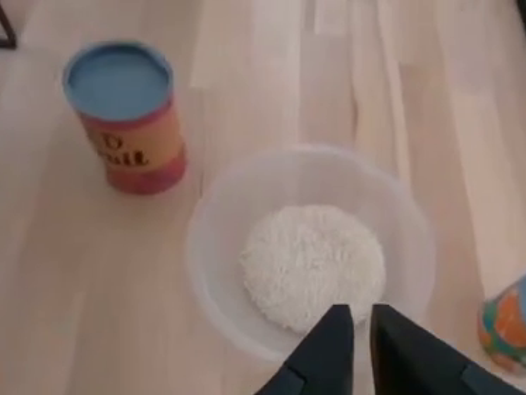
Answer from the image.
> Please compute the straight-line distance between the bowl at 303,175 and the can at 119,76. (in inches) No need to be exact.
5 inches
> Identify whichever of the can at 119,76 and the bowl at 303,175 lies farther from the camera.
The bowl
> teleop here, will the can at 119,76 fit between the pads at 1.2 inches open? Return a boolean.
False
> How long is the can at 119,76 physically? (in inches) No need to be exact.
4 inches
